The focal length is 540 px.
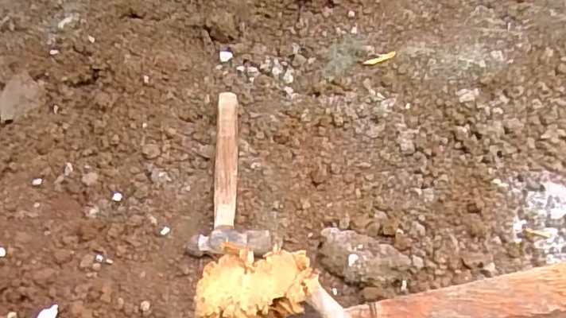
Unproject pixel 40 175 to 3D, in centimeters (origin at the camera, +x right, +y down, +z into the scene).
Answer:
(-35.7, 2.4, 80.0)

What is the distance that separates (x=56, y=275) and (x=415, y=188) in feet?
1.60

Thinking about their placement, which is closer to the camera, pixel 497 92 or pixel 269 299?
pixel 269 299

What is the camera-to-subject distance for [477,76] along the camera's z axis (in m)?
0.86

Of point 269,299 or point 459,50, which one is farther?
point 459,50

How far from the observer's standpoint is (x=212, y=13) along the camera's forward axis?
99.3cm

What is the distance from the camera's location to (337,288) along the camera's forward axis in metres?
0.69

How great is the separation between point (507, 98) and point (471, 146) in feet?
0.39

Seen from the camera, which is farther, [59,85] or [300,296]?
[59,85]

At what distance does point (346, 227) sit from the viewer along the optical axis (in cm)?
72.6

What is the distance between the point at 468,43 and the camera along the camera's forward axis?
2.963 feet

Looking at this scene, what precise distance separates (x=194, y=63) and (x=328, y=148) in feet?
0.97

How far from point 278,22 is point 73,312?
614 millimetres

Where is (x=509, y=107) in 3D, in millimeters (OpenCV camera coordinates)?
(342, -78, 824)

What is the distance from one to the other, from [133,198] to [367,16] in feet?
1.73

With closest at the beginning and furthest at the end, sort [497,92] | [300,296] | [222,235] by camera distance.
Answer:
1. [300,296]
2. [222,235]
3. [497,92]

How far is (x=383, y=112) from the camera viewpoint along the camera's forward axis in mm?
843

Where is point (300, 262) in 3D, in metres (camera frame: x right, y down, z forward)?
(0.008, 0.049, 0.257)

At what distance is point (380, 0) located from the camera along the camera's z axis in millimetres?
1010

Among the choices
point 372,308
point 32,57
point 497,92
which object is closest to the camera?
point 372,308

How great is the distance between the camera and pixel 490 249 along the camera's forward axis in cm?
70.2

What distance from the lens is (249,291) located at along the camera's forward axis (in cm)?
26.4

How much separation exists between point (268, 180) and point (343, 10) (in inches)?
15.55
